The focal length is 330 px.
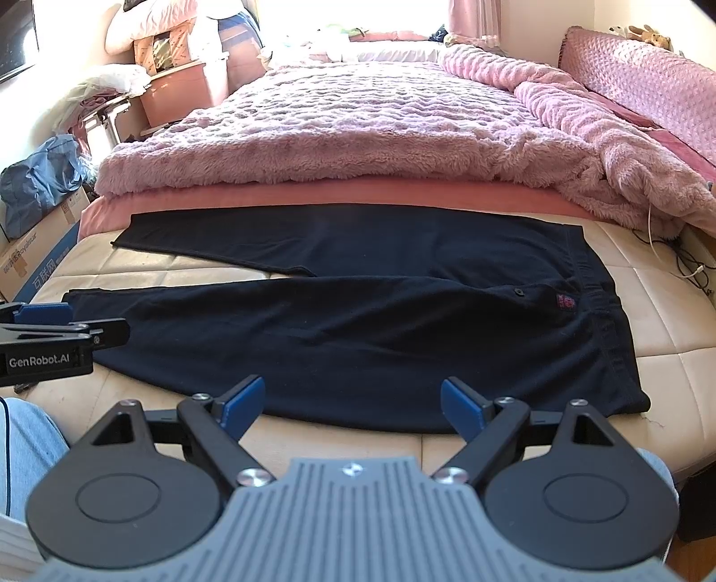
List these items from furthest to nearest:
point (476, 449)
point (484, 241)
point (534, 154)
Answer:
point (534, 154) > point (484, 241) > point (476, 449)

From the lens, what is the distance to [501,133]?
62.3cm

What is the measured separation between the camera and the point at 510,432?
0.072 m

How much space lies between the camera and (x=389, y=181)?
623 mm

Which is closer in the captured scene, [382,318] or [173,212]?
[382,318]

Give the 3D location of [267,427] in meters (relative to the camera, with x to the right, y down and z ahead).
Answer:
(-0.089, 0.129, 0.315)

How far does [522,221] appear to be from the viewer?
0.517 meters

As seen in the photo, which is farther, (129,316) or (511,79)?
(511,79)

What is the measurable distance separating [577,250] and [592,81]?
2.023 metres

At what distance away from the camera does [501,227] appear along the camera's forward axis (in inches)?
20.14

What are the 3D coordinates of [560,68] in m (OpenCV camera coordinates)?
(1.567, -1.784, 1.743)

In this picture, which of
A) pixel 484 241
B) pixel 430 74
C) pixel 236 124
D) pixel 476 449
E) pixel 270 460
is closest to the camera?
pixel 476 449

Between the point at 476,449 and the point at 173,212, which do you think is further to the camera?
the point at 173,212

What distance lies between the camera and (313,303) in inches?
16.33

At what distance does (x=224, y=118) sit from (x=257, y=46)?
1.468 metres

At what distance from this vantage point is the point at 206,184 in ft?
2.139

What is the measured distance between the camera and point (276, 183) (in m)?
0.643

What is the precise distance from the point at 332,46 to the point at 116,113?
149.4cm

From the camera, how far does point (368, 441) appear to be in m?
0.300

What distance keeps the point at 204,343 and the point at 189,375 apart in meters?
0.047

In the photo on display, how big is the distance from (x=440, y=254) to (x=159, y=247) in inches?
20.00

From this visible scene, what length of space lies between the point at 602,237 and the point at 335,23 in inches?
101.62

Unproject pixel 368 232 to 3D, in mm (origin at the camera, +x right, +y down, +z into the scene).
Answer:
(20, -106, 516)
